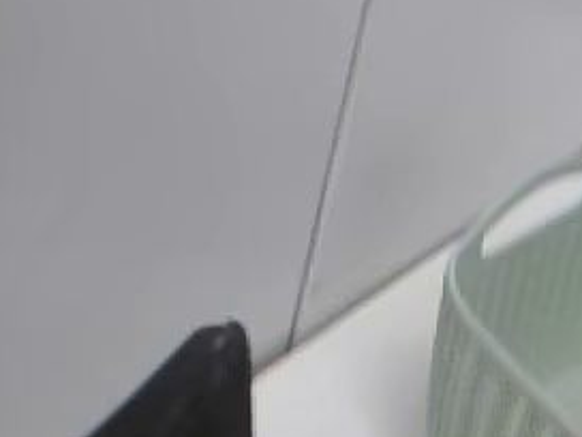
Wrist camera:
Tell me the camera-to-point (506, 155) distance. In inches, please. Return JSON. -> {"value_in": 19.0}
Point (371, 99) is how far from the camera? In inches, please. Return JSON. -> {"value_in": 14.3}
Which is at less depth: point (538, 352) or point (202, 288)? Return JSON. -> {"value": "point (202, 288)"}
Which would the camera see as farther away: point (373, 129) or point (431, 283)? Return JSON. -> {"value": "point (431, 283)"}
